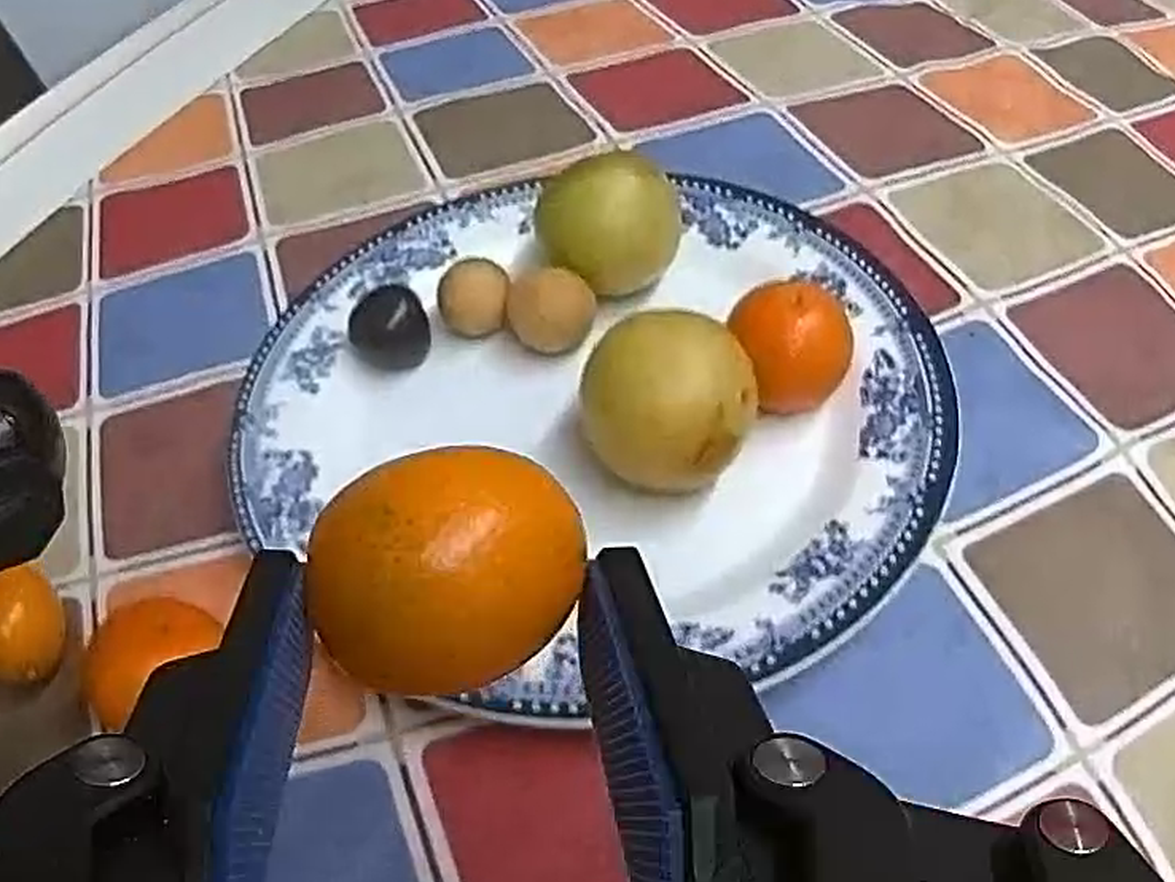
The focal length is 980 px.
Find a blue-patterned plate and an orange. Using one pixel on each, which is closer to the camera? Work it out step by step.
Blue-patterned plate: at (761, 564), depth ≈ 24.4 cm
Orange: at (451, 556), depth ≈ 11.0 cm
Comparison: 11.0 < 24.4
Closer: orange
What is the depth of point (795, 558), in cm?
24.0
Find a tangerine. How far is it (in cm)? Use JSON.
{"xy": [142, 636], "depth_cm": 22.4}
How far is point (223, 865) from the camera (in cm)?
7.2
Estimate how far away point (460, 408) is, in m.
0.31
